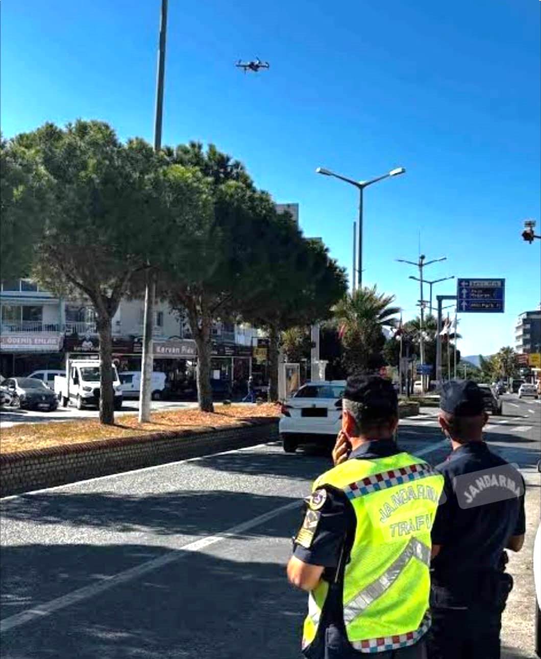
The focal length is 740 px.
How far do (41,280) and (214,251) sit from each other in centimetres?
433

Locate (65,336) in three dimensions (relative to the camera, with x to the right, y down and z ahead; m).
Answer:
(-13.98, 0.47, 50.78)

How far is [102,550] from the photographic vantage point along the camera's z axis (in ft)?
24.6

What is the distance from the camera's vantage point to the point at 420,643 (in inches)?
103

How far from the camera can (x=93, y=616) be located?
551cm

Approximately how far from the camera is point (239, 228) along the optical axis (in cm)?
1973

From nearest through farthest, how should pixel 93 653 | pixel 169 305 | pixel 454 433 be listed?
pixel 454 433
pixel 93 653
pixel 169 305

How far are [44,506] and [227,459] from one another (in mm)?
5577

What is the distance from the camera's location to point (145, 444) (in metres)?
14.0

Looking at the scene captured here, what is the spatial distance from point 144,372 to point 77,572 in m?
12.3

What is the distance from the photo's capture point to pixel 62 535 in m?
8.13

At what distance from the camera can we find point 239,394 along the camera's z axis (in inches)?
2074

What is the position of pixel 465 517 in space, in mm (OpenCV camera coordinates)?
(770, 744, 2943)

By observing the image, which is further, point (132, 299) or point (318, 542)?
point (132, 299)

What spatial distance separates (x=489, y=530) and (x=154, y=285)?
1553 centimetres

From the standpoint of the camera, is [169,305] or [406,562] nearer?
[406,562]

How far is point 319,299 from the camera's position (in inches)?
1020

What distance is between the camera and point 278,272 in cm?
2075

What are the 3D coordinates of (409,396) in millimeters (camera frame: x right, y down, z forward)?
(8730, 4213, 46719)

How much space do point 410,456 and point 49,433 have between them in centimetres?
1289

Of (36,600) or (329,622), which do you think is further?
(36,600)

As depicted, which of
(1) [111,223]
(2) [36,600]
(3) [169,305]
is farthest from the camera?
(3) [169,305]

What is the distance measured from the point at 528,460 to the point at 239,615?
11.5 meters
